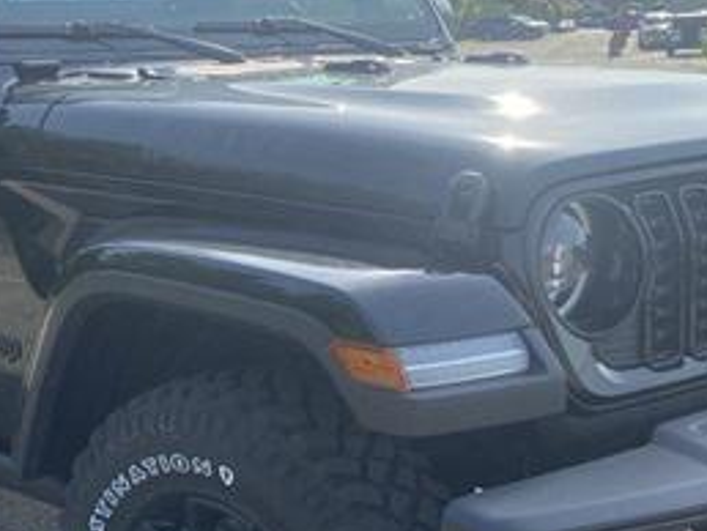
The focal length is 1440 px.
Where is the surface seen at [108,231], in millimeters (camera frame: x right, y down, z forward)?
(-482, -67, 2818)

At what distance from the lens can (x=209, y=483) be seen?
2.47m

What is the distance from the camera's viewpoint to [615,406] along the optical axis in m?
2.49

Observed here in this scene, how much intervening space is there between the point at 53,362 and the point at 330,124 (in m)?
0.73

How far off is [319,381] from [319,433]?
11cm

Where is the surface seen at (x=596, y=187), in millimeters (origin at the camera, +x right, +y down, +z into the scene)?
(407, -129, 2500)

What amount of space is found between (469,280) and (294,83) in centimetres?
95

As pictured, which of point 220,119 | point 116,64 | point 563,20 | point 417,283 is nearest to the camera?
point 417,283

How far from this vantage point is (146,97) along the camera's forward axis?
9.76ft

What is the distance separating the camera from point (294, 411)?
8.04 feet

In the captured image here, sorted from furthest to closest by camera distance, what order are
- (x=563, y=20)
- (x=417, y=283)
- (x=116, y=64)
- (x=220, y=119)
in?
1. (x=563, y=20)
2. (x=116, y=64)
3. (x=220, y=119)
4. (x=417, y=283)

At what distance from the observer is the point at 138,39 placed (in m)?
3.37

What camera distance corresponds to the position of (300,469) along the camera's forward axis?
2371mm

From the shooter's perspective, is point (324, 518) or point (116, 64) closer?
point (324, 518)

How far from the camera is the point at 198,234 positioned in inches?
104

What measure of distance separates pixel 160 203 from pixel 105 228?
0.47ft

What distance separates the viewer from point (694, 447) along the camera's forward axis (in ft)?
7.77

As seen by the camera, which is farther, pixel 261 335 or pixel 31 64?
pixel 31 64

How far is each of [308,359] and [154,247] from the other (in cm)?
36

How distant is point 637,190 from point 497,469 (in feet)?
1.79

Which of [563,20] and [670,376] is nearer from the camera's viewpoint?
[670,376]

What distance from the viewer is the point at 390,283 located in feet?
7.46

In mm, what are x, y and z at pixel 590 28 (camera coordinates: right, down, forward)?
(10539, -10538, 66950)
